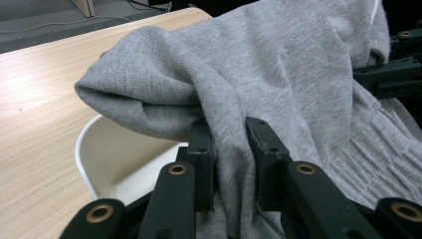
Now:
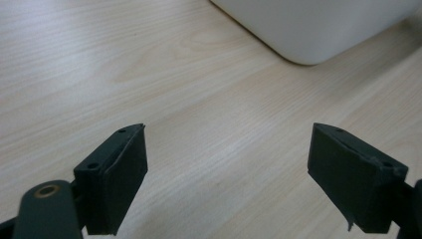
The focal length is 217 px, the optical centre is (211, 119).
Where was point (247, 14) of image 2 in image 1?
out of view
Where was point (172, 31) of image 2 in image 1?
out of view
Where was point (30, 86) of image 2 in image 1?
out of view
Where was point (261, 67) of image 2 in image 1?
out of view
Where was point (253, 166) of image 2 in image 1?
out of view
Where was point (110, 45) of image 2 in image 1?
out of view
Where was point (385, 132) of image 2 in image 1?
out of view
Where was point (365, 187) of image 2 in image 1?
on the gripper
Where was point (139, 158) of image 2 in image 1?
on the gripper
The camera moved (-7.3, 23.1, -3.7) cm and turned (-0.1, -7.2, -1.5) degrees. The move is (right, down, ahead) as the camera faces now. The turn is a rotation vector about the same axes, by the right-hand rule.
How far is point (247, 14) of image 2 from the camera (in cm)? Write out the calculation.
Same point in image 1: out of view, so can't triangulate
Depth by eye: about 22.4 cm
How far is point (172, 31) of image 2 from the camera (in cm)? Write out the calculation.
Same point in image 1: out of view, so can't triangulate
Depth by eye: about 22.6 cm
